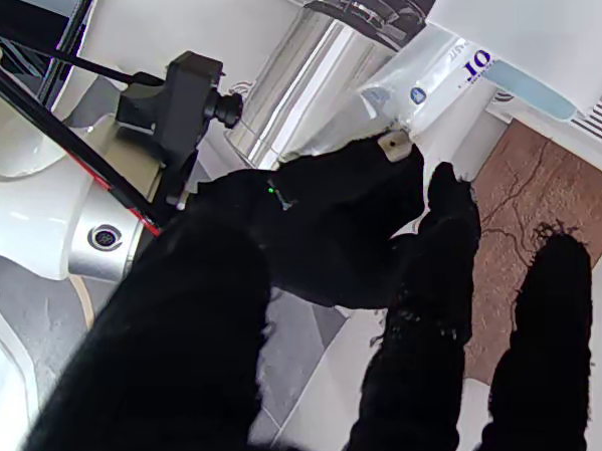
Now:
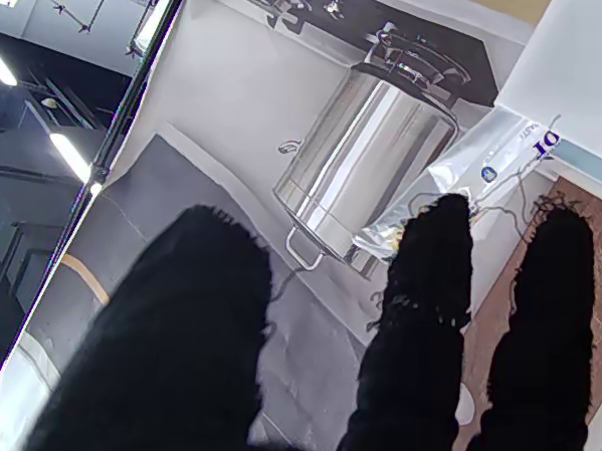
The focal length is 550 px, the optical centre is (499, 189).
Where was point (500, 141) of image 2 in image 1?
[431, 60]
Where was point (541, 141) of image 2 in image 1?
[471, 60]
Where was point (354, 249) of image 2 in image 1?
hidden
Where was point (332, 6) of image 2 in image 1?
out of view
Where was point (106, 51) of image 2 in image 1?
out of view
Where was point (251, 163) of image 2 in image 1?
hidden
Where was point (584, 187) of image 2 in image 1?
[537, 130]
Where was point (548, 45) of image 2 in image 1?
out of view
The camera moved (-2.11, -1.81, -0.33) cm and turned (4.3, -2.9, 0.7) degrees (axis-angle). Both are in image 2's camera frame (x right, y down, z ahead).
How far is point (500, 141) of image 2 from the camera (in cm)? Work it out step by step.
Same point in image 1: (431, 60)
Lens distortion: small
Without the rotation = (431, 60) rotated by (-4.3, 2.9, -0.7) degrees = (459, 104)
Shift in x = 459 - 500 = -41 px
Pixels from centre = 459 - 499 = -40 px
Depth = (focal length · move right - pixels from centre · move ahead) / shift = (550 · (-2.11) - (-40) · (-0.33)) / (-41) = (-1160.5 - 13.2) / (-41) = -1173.7 / (-41) = 28.6 cm
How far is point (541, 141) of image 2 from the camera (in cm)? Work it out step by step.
Same point in image 1: (471, 60)
Lens distortion: small
Without the rotation = (471, 60) rotated by (-4.3, 2.9, -0.7) degrees = (498, 103)
Shift in x = 498 - 541 = -43 px
Pixels from centre = 498 - 499 = -1 px
Depth = (focal length · move right - pixels from centre · move ahead) / shift = (550 · (-2.11) - (-1) · (-0.33)) / (-43) = (-1160.5 - 0.33) / (-43) = -1160.83 / (-43) = 27.0 cm
